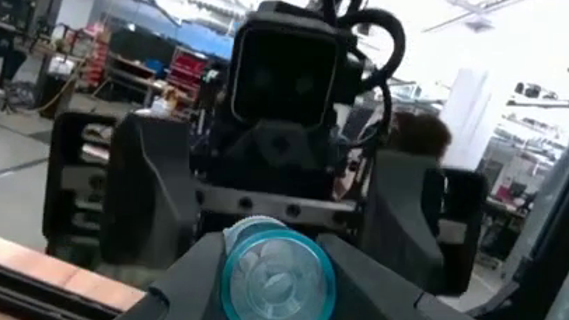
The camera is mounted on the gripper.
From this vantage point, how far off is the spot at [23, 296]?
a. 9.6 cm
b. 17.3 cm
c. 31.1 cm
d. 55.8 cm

d

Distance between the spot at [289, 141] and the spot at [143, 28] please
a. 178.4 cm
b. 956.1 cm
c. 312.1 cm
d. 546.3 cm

d

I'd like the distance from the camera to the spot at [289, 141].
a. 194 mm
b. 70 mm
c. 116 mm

a

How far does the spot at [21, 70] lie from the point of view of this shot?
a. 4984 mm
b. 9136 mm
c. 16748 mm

a

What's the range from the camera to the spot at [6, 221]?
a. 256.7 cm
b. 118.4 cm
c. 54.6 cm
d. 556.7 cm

a

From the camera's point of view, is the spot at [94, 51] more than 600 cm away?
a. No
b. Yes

a

